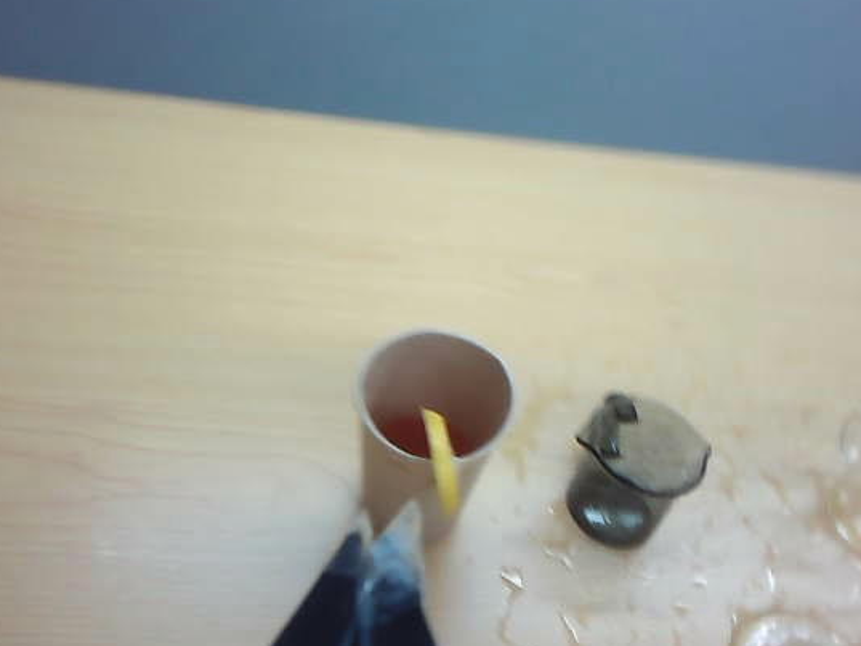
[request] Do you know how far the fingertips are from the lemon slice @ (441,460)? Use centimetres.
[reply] 19 cm
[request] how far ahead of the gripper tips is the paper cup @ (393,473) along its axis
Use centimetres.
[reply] 17 cm
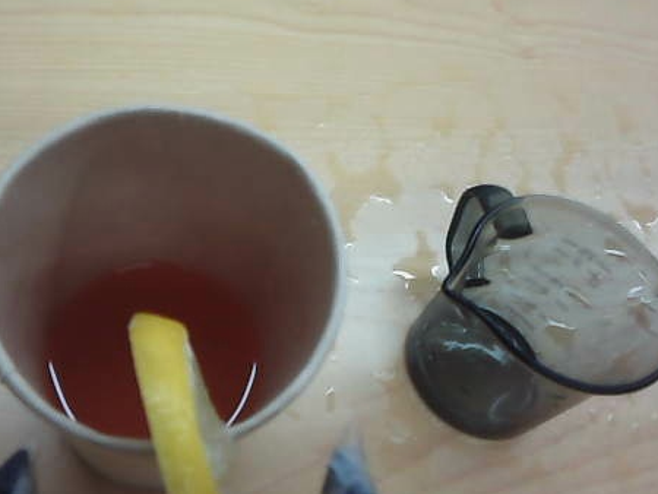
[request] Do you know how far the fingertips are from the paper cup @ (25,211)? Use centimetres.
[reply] 7 cm
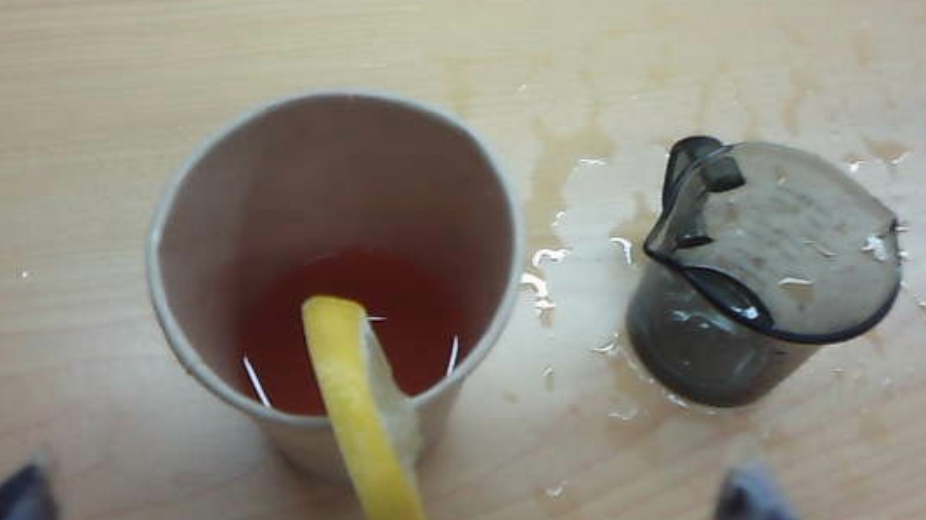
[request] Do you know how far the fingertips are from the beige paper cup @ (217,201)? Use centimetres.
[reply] 9 cm
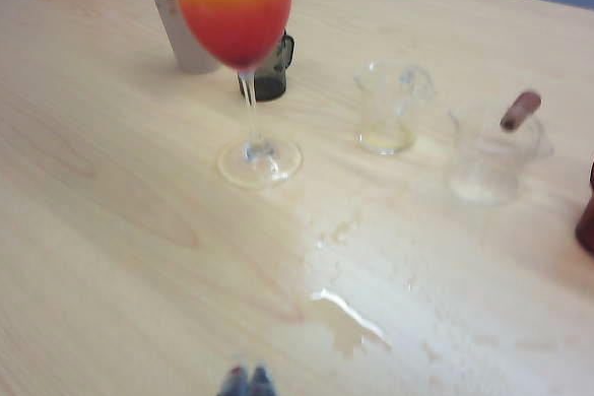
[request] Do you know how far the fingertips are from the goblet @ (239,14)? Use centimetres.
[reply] 24 cm
